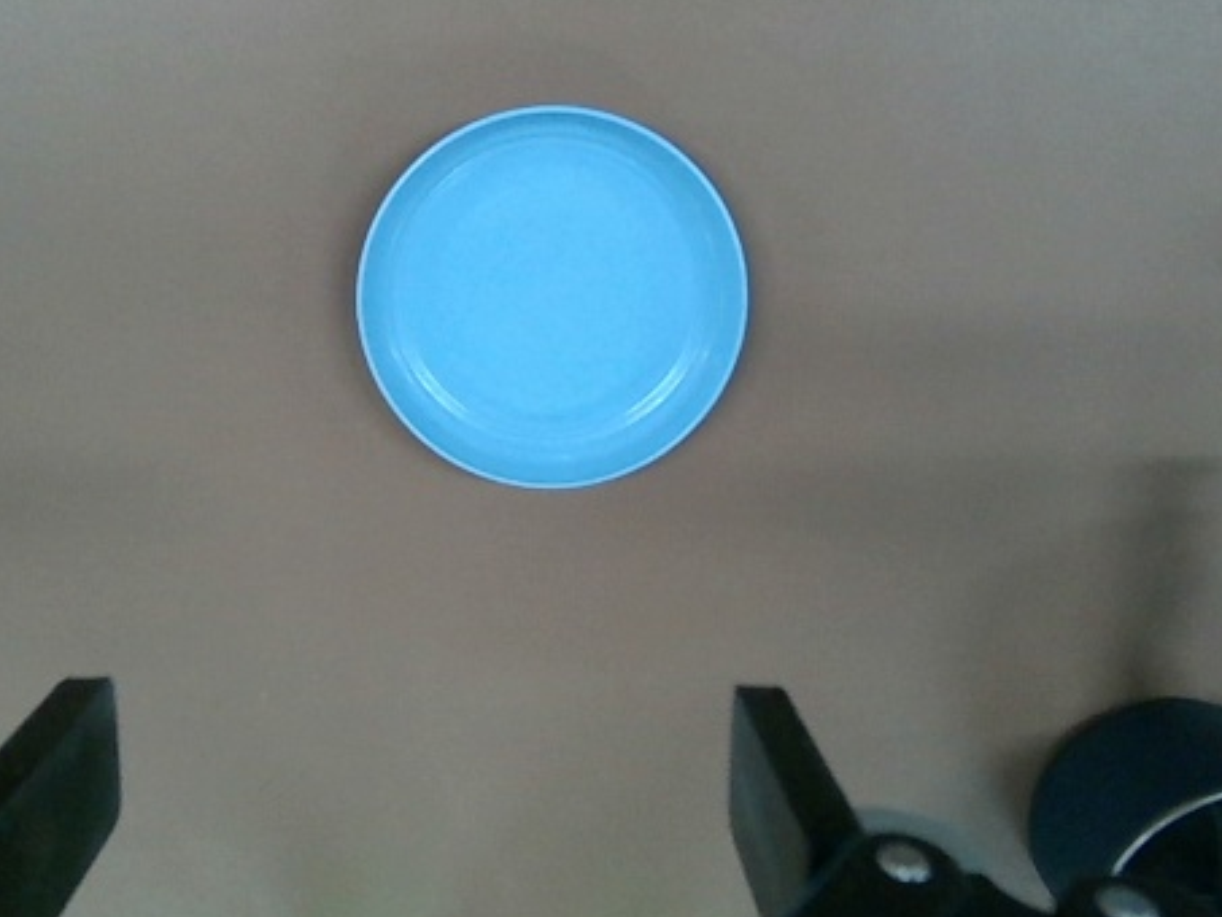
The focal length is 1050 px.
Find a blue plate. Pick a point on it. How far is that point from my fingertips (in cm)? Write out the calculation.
Where the fingertips would meet: at (434, 710), depth ≈ 16.4 cm
Blue plate: at (554, 279), depth ≈ 54.5 cm
Ahead = object depth - fingertip depth = 54.5 - 16.4 = 38.1 cm
Right of the fingertips ≈ 3.7 cm
Down from the fingertips ≈ -8.7 cm
Total distance = sqrt(ahead^2 + right^2 + down^2) = sqrt(38.1^2 + 3.7^2 + (-8.7)^2) = 39.3 cm
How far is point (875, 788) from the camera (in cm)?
61.6
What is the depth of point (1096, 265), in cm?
54.6
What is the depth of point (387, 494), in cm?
57.9
